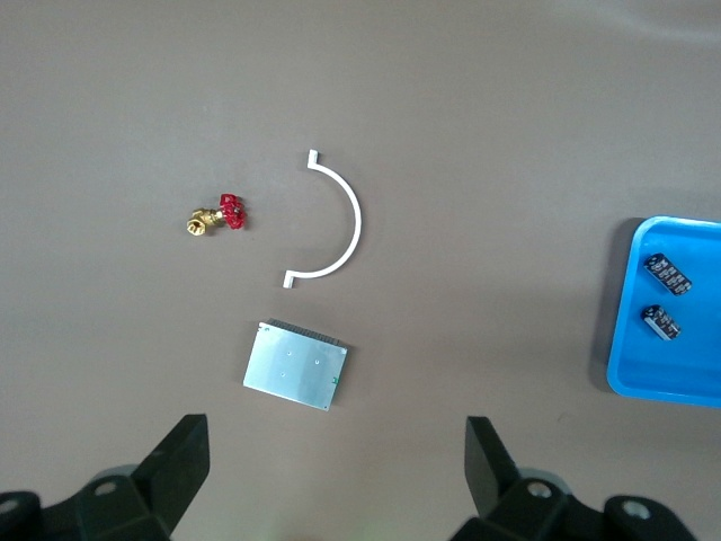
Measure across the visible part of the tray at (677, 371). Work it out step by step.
Physical size ≈ 26.7 cm
Edge pixels: (664, 216), (664, 400)
Size in the image = 400 − 216 = 184 px
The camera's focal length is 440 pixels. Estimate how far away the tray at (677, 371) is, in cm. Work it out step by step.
Depth = focal length × physical size ÷ size in the image = 440 × 26.7 ÷ 184 = 63.8 cm
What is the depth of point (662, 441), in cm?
66.9
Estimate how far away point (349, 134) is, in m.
0.623
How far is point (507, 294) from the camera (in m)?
0.647
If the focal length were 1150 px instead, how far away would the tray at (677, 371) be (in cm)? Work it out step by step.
Depth = focal length × physical size ÷ size in the image = 1150 × 26.7 ÷ 184 = 166.9 cm
